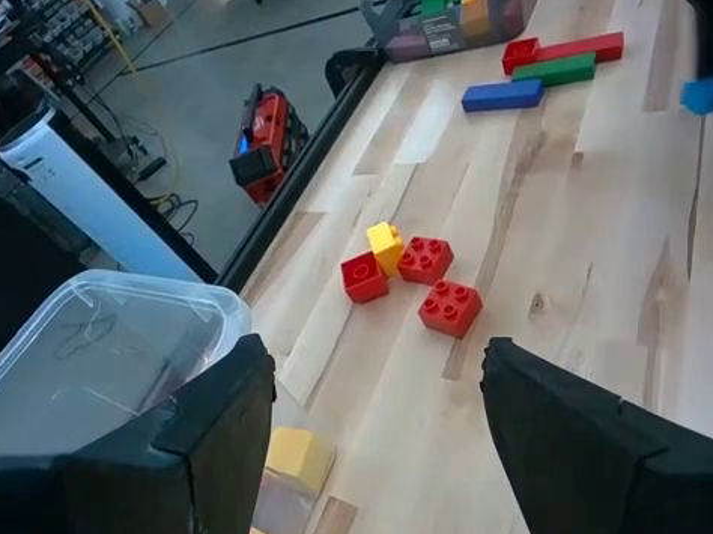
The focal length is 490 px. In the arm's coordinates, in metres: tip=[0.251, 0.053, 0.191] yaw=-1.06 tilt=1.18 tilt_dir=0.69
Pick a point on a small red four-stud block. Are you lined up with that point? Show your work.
Small red four-stud block: at (449, 310)
Going straight down, the gripper lands: below the picture
Offset right in the picture ≈ -0.005 m
Offset up in the picture ≈ 0.157 m
Picture right, in the arm's axes = (cos(yaw), sin(yaw)) = (cos(-1.06), sin(-1.06)) = (0.489, -0.872)
Picture up, in the arm's axes = (-sin(yaw), cos(yaw)) = (0.872, 0.489)
Move = offset right × picture right + offset up × picture up = -0.005 × (0.489, -0.872) + 0.157 × (0.872, 0.489) = (0.134, 0.081) m
Goal = tip + move = (0.251, 0.053) + (0.134, 0.081) = (0.385, 0.134) m
Distance to move = √(0.134² + 0.081²) = 0.157 m
Lined up (within 0.02 m)? 0.157 ≥ 0.02, so no
